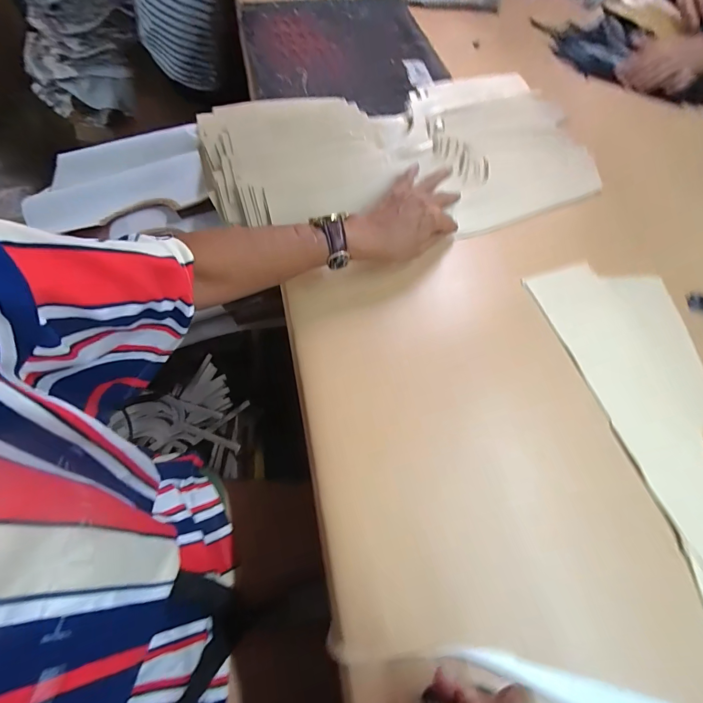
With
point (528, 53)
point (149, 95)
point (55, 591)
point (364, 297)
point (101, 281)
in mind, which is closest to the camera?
point (55, 591)

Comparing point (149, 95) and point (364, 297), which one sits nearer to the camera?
point (364, 297)

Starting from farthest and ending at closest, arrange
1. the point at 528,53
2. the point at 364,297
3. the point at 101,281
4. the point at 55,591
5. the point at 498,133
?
the point at 528,53, the point at 498,133, the point at 364,297, the point at 101,281, the point at 55,591

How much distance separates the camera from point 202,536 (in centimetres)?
38.7

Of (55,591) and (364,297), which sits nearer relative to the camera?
(55,591)

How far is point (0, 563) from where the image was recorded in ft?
0.53

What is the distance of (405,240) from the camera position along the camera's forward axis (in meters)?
0.38

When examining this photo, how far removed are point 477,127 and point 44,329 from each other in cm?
49.9

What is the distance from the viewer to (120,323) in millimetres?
260

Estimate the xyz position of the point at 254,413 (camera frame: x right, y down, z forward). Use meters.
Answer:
(-0.211, 0.135, 0.810)

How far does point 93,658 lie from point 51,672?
0.099 ft

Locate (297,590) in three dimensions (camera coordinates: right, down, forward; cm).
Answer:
(-6.7, 29.6, 46.1)

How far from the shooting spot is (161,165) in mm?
705

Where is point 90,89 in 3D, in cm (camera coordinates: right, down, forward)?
(-87.5, -88.1, 124.8)

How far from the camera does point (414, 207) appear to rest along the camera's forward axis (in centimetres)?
37.0

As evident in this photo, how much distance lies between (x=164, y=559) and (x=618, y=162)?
0.74 m

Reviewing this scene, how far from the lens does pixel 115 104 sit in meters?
1.30

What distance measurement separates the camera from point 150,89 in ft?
4.15

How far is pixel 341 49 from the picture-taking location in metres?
0.62

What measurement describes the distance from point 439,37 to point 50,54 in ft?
4.08

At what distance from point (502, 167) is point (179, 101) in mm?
1304

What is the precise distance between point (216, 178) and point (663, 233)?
63.9 centimetres

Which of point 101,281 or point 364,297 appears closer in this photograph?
point 101,281
